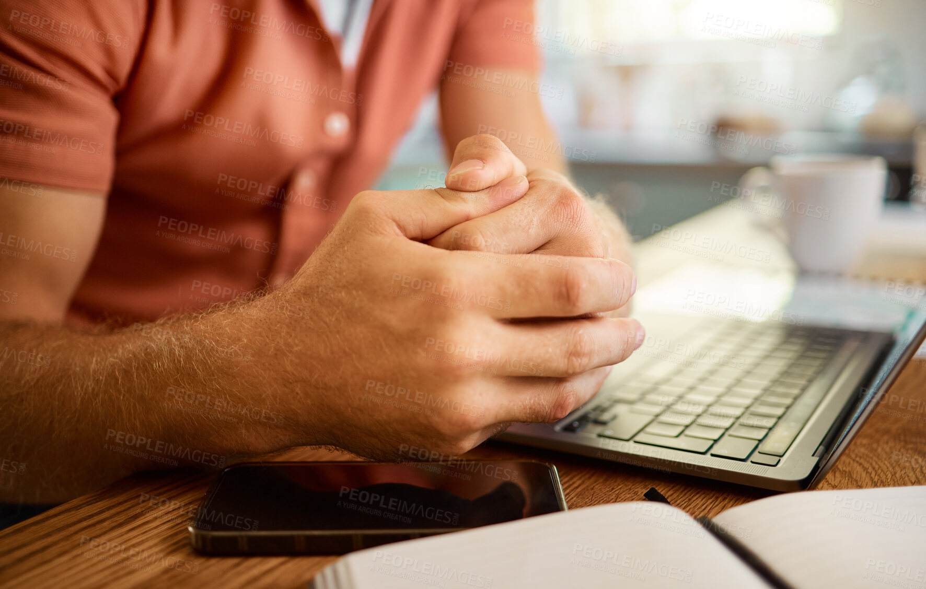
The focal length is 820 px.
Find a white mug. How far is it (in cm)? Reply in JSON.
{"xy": [821, 203], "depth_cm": 62.7}
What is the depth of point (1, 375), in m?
0.39
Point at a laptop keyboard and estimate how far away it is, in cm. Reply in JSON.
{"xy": [721, 394], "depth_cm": 39.1}
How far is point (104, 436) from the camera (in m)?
0.35
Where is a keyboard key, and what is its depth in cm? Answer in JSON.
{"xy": [676, 442], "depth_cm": 34.2}
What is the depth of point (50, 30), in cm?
44.0
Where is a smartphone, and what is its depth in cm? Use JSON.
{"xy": [364, 502], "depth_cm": 30.1}
